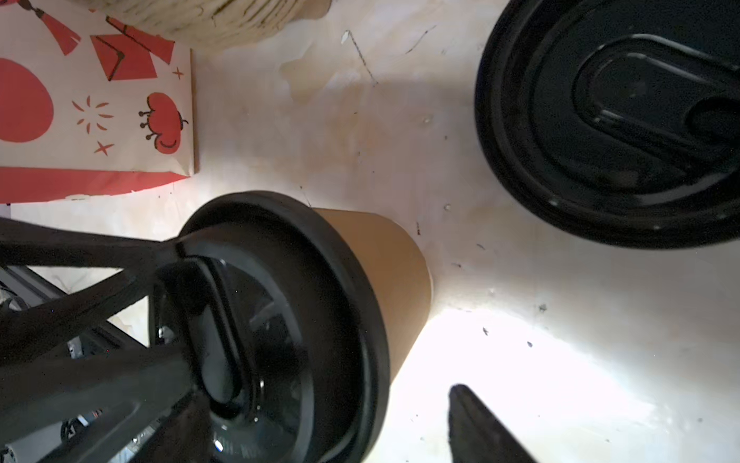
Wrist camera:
> What's the camera's distance to the point at (427, 58) in millimeters? No need to be exact.
169
> What's the camera's distance to the point at (694, 260) in millimeters? No need to be exact.
136
> What's the camera's distance to the point at (165, 75) in millimeters? No need to be exact.
222
> What's the camera's distance to the point at (636, 194) in millimeters? No need to be exact.
127
> What's the camera's distance to the point at (461, 77) in millimeters? No need to be exact.
163
> What's the camera's distance to the point at (303, 295) in millimeters? No need to be exact.
92
